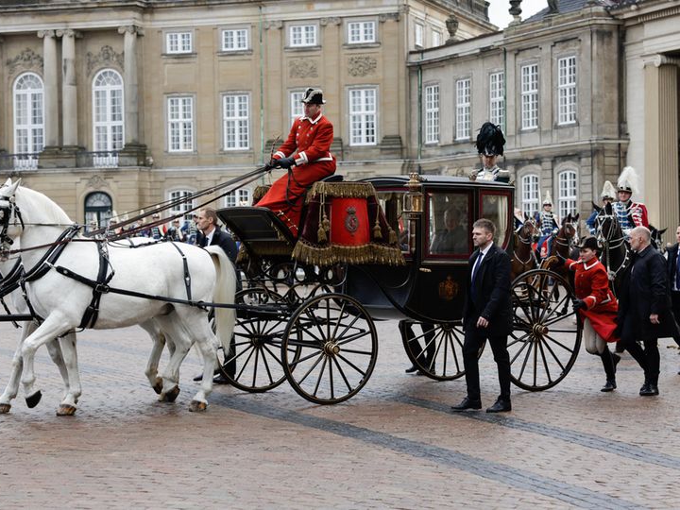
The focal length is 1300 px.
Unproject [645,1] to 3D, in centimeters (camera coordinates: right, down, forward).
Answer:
(995, -826, 4223)

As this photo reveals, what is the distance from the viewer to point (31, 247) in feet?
41.7

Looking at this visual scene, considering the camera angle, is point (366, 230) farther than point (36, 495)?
Yes

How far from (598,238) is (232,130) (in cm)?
4064

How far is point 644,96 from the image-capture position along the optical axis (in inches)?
1704

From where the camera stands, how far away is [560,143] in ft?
152

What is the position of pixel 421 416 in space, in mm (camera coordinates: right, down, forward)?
(785, 1556, 12496)

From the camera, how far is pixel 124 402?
13.6m

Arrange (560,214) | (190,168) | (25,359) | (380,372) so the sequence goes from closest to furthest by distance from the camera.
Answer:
(25,359) → (380,372) → (560,214) → (190,168)

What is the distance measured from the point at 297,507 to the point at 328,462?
1.65m

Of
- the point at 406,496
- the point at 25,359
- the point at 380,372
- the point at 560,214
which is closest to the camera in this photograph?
the point at 406,496

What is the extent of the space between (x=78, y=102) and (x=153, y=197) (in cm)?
566

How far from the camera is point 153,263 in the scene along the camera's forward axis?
1318cm

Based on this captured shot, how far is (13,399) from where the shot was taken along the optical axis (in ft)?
43.5

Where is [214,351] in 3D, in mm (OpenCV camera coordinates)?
(-1292, 1000, 13471)

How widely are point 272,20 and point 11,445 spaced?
4904 centimetres

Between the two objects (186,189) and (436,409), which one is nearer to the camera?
(436,409)

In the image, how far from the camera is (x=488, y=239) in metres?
12.8

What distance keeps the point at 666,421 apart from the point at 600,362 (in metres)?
5.59

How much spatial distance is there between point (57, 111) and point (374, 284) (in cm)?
4962

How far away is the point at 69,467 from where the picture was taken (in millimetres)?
9804

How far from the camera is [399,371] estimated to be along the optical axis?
1663cm
